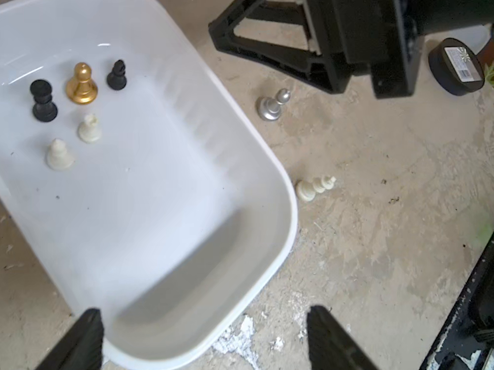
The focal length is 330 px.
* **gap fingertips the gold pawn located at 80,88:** 23 cm
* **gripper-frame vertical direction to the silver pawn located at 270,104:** down
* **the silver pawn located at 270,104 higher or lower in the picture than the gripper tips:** higher
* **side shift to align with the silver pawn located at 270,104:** right: 6 cm
